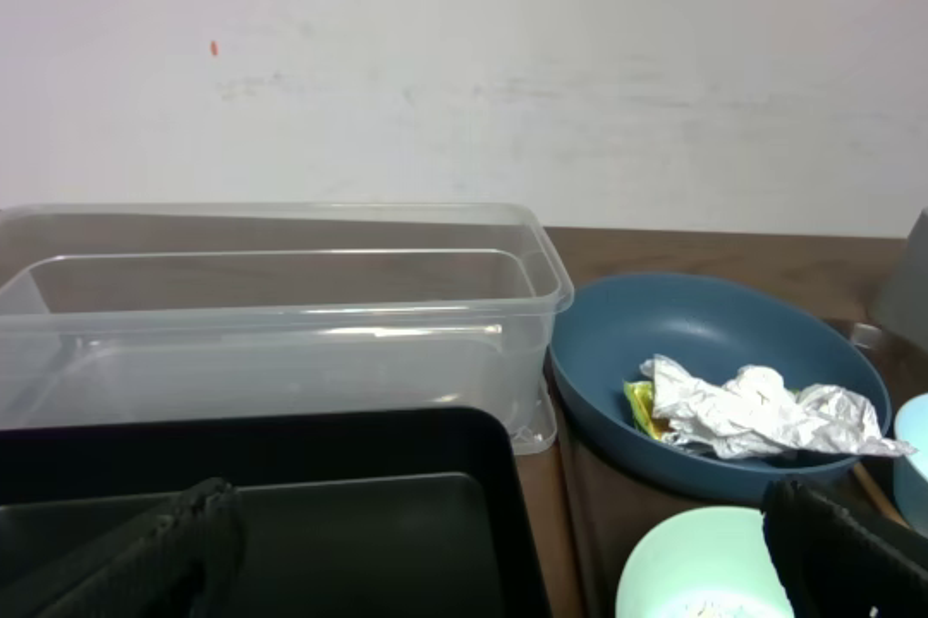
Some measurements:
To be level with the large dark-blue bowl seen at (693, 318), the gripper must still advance 31cm.
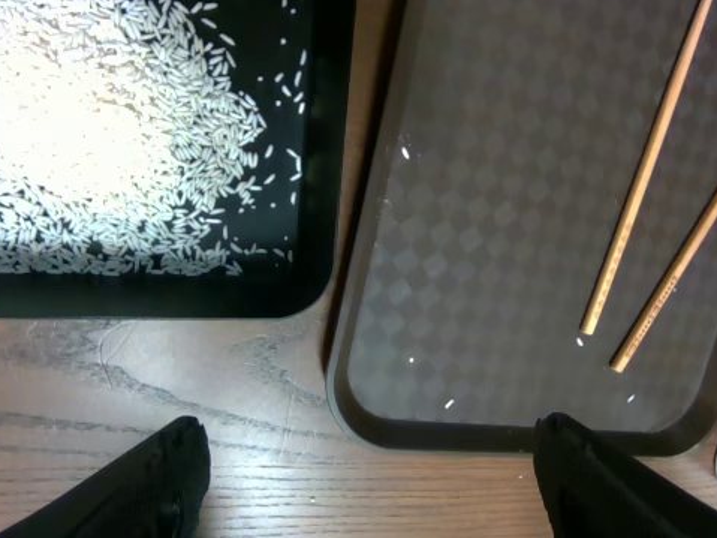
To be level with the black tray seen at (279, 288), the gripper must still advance 13cm.
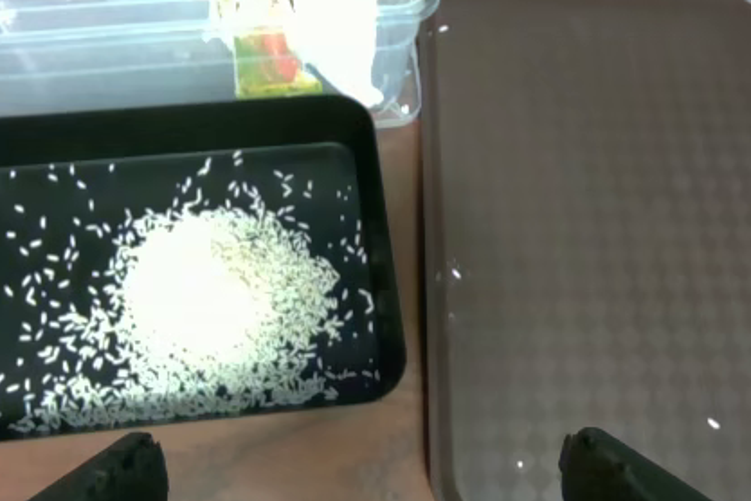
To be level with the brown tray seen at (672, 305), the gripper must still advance 23cm.
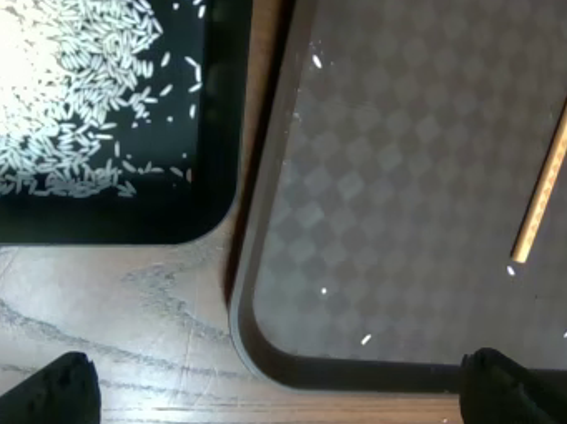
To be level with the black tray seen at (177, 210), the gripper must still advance 14cm.
